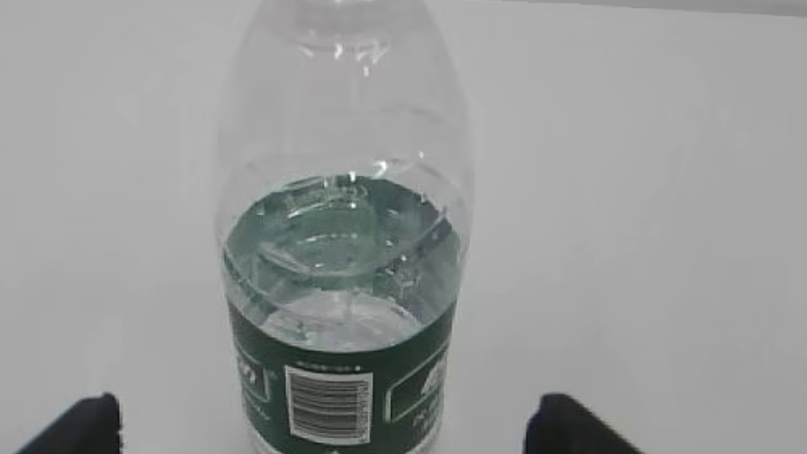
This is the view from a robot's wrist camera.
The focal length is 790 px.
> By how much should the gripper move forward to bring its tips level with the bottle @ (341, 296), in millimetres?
52 millimetres
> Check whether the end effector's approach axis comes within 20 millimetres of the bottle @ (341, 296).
yep
